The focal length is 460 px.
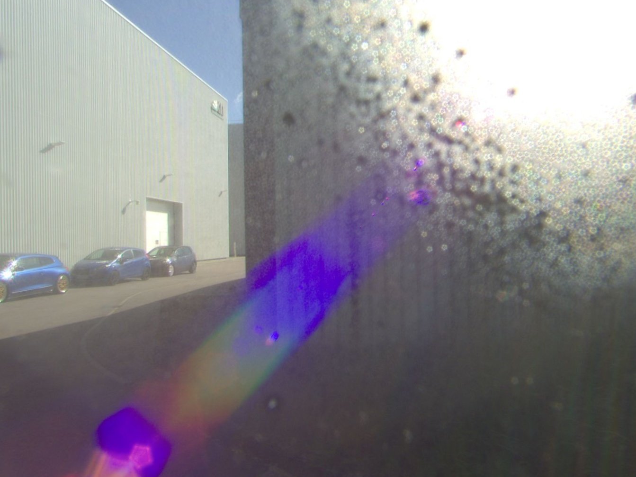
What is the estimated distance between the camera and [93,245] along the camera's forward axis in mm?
25086

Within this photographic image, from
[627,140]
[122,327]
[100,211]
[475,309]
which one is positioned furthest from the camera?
[100,211]

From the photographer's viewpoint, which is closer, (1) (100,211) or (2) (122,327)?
(2) (122,327)

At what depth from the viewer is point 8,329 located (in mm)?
9258

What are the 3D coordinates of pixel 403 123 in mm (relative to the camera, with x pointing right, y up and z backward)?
(951, 1216, -5089)

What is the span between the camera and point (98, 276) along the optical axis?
18492 millimetres

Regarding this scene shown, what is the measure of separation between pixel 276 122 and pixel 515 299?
10.6 feet

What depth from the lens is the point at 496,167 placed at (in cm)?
493

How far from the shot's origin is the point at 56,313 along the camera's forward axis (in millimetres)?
11541

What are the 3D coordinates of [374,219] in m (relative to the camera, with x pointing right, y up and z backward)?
(0.63, 0.21, -5.14)

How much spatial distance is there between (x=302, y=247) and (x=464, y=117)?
2.25m

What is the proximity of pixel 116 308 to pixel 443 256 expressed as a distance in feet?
33.4

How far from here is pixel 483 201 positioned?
16.2 ft

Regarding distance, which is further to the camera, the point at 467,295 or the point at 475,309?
the point at 467,295

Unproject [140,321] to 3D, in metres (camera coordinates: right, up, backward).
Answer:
(-3.64, -1.65, -9.78)

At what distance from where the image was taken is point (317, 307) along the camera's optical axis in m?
5.24

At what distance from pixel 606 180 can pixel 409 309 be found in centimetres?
245

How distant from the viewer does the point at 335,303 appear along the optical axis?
4.90 meters

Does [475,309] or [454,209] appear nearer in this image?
[475,309]

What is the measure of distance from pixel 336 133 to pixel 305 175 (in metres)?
0.57

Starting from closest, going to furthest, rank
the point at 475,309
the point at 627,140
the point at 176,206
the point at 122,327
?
the point at 475,309 → the point at 627,140 → the point at 122,327 → the point at 176,206

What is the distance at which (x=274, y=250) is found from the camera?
209 inches

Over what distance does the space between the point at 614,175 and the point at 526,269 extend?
4.35 ft
